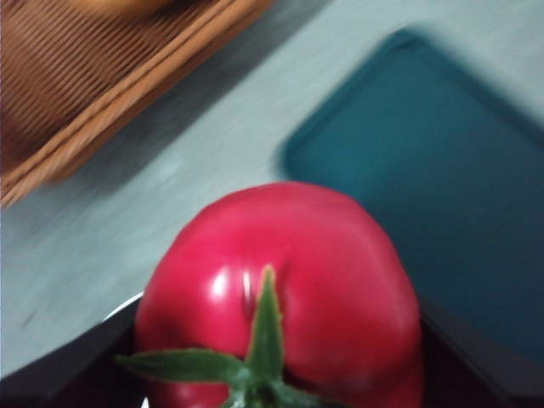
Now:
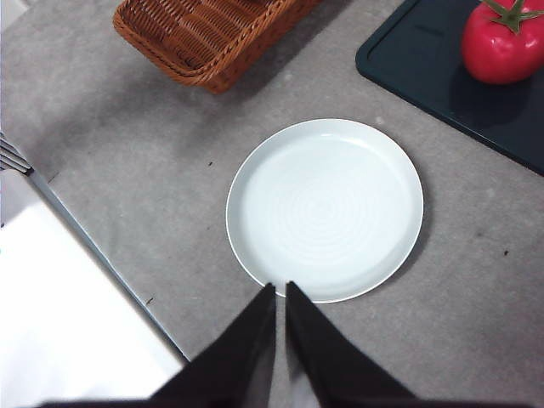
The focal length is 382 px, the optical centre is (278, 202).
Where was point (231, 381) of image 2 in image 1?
on the gripper
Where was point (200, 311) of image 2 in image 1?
out of view
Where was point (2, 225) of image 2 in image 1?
out of view
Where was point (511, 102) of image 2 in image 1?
[484, 270]
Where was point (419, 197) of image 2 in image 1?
out of view
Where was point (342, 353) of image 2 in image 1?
on the gripper
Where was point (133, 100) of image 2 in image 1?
out of view
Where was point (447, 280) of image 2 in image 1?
out of view
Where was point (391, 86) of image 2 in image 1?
hidden
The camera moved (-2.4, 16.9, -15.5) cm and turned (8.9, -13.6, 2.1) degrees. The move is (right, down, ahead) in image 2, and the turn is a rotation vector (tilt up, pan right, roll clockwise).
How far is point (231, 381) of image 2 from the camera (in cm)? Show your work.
Same point in image 1: it moves with the camera, so can't triangulate
Estimated depth ≈ 7.1 cm
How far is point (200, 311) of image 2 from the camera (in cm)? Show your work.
Same point in image 1: out of view, so can't triangulate
Estimated depth ≈ 36.8 cm
